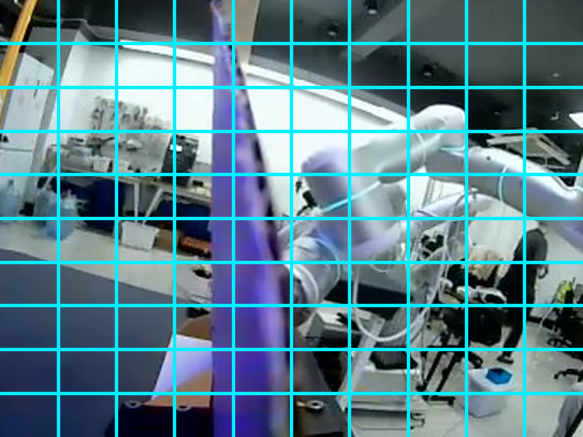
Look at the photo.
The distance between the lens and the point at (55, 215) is 3.1 meters.
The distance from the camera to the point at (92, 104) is 4.3 meters.
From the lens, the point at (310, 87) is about 4.8 meters away.
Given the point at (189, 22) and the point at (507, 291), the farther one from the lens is the point at (189, 22).
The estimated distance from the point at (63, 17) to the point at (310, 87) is 3.6 meters.
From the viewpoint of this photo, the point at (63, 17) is 3.7 meters away.
